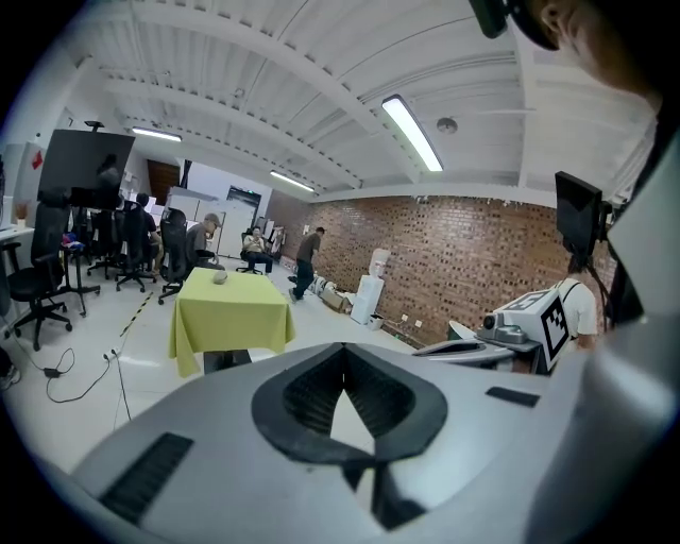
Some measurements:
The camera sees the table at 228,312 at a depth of 74 cm.
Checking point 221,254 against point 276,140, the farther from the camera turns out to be point 221,254.
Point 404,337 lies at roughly 241 cm from the camera.
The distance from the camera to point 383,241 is 298 cm.
